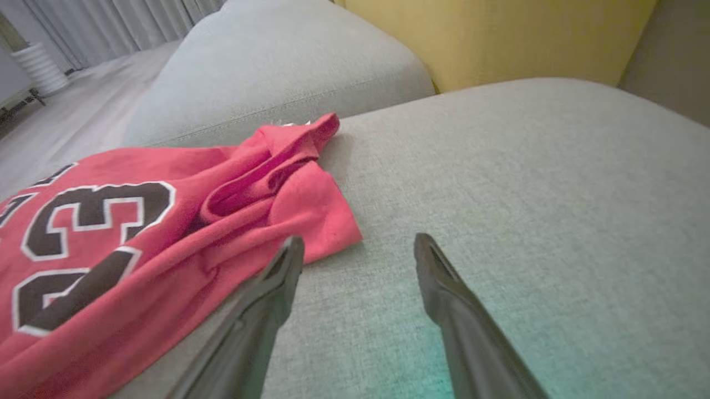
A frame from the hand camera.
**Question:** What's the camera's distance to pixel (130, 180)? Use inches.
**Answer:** 6.2 inches

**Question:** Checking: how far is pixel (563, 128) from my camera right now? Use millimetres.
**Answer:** 211 millimetres

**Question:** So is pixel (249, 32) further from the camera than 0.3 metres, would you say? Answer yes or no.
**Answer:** yes

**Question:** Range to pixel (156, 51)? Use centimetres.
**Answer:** 249.7 centimetres

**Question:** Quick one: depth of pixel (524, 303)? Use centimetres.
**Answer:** 12.0 centimetres

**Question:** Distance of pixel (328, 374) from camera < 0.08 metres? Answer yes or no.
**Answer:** no

